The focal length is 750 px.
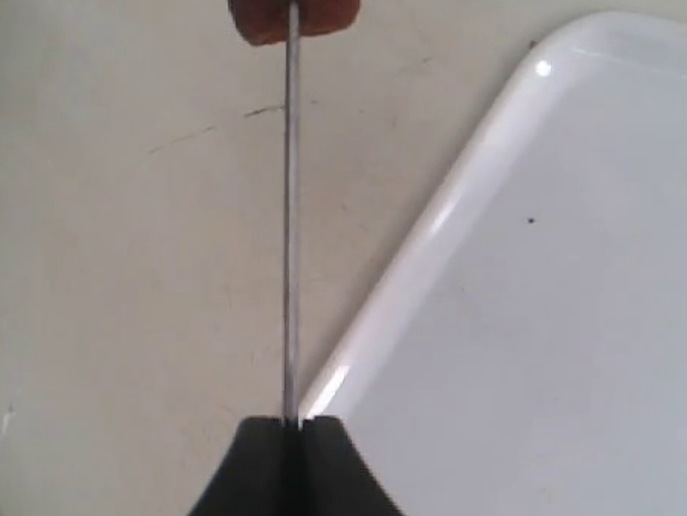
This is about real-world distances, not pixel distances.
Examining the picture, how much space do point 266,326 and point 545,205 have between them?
0.472ft

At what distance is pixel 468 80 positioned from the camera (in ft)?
1.042

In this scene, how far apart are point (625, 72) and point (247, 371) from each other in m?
0.201

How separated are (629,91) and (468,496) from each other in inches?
5.70

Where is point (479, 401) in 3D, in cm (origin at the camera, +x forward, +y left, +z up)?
(26.0, -4.6, -4.9)

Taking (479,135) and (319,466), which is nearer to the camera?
(319,466)

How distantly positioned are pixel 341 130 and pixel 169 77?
0.201 m

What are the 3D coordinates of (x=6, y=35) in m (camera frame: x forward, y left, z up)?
(0.836, 0.382, 0.252)

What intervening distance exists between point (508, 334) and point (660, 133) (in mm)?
80

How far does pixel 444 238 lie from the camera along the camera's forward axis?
29.1cm

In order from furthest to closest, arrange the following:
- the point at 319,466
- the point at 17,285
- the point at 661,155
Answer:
the point at 17,285, the point at 661,155, the point at 319,466

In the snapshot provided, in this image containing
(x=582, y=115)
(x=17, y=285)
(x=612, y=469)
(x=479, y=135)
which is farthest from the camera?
(x=17, y=285)

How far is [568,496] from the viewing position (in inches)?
9.04

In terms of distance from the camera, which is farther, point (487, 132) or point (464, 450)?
point (487, 132)

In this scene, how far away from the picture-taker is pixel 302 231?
1.177ft

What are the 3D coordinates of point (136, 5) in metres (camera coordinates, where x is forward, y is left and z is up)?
(0.592, 0.164, 0.201)

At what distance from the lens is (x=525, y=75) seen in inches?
11.30

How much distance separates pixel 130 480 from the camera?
15.22 inches

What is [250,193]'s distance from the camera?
15.72 inches

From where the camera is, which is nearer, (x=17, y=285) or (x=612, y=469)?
(x=612, y=469)

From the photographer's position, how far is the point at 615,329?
237mm

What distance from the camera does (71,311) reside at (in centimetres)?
49.9

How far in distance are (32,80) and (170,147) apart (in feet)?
1.057
